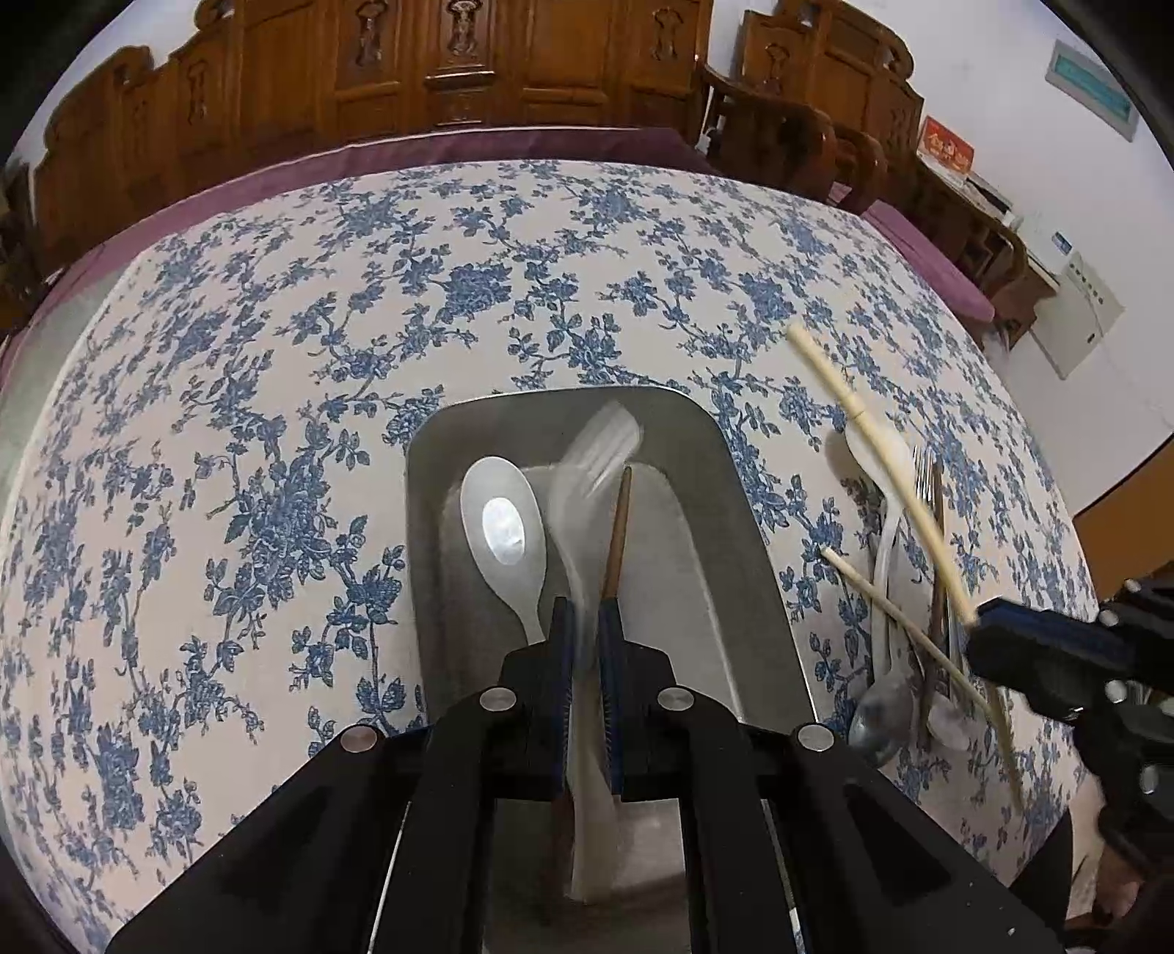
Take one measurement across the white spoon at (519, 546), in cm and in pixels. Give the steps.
Actual size ≈ 2.9 cm
Edge pixels: (476, 561), (545, 538)
Size in the image = √((545 − 476)² + (561 − 538)²) = 73 px
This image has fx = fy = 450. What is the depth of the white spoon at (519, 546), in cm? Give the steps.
Distance = focal length × actual size ÷ size in the image = 450 × 2.9 ÷ 73 = 17.9 cm
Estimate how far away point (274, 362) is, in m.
0.23
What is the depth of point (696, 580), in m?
0.20
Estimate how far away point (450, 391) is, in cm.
23.5
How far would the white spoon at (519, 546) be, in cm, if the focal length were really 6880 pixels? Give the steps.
Distance = focal length × actual size ÷ size in the image = 6880 × 2.9 ÷ 73 = 273.3 cm
